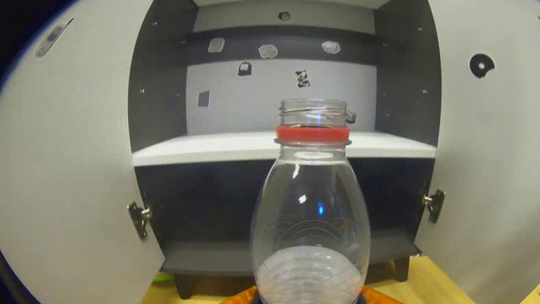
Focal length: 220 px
- Guess how far the spot at pixel (340, 105) is from the lens. Answer in a sentence.
- That's 81mm.
- At which pixel can you see a cabinet, and how far away, in mm? Write 'None' for anything that's not in the picture.
- (234, 148), 274mm
- Estimate the distance between the camera and the spot at pixel (262, 82). Answer in a sentence.
- It's 505mm away.
